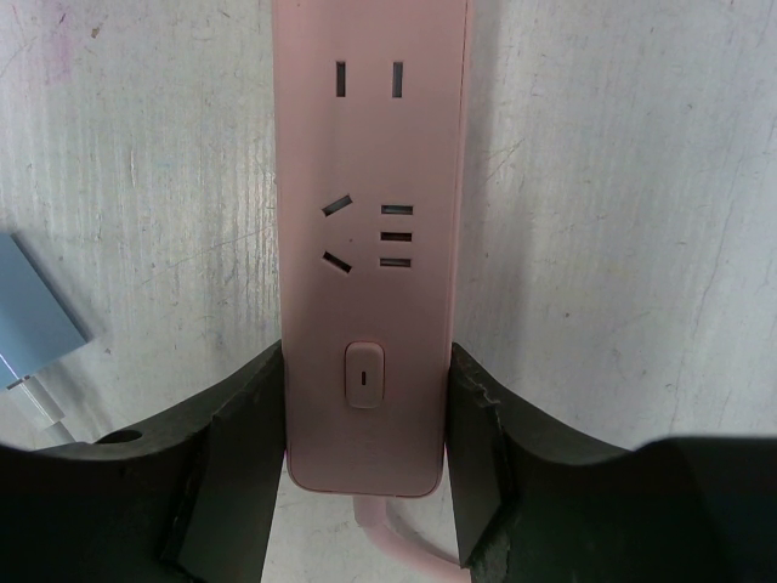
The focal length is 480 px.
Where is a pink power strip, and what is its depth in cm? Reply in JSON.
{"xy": [370, 72], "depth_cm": 10.4}
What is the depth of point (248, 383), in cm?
10.5
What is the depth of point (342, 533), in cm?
17.0
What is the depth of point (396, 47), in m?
0.102
